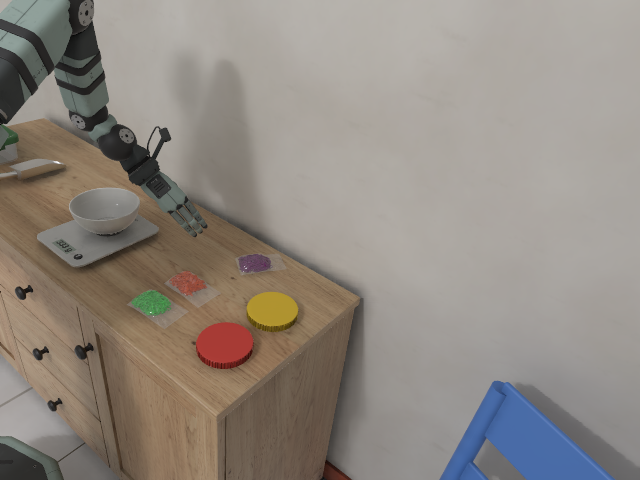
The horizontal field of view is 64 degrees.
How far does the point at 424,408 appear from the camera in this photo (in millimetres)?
1156

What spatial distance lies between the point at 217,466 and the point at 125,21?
106.1 cm

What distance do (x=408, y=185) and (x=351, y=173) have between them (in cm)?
12.8

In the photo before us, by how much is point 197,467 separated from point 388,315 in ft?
1.626

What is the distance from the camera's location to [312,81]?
3.271 ft

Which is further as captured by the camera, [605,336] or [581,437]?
[581,437]

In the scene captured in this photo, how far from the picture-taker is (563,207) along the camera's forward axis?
2.602 ft

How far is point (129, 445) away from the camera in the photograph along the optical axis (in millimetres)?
1238

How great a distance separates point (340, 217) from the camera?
109.0 centimetres

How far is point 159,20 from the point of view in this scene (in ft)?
3.948

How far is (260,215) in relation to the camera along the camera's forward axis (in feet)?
4.101

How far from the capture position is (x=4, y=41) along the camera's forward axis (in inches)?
27.65

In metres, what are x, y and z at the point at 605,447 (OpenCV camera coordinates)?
(0.505, 0.367, 0.910)

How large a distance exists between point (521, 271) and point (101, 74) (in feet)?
2.641

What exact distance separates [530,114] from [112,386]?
3.309 ft

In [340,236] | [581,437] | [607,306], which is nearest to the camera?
[607,306]

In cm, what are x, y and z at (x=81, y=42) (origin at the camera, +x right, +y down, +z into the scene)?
(-38.0, -31.5, 82.0)

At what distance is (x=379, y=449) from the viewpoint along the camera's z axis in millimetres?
1317

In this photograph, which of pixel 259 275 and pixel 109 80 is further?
pixel 109 80

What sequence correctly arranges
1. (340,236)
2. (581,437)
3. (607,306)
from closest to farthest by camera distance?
(607,306) → (581,437) → (340,236)

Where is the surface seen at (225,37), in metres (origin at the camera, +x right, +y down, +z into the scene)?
(-0.201, -0.431, 1.094)

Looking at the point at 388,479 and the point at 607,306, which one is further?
the point at 388,479

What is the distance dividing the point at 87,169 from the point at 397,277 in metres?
0.961
